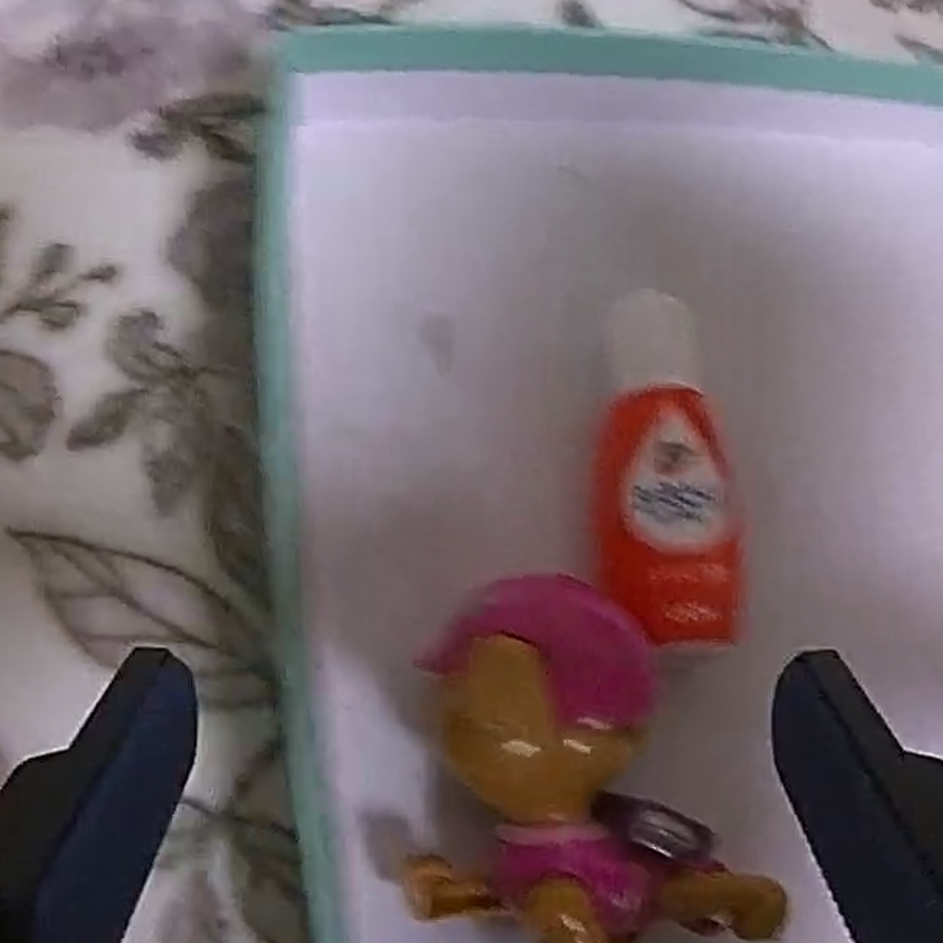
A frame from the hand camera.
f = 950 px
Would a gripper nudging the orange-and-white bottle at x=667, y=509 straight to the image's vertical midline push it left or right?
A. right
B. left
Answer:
B.
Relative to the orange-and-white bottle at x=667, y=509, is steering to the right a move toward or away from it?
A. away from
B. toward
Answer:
B.
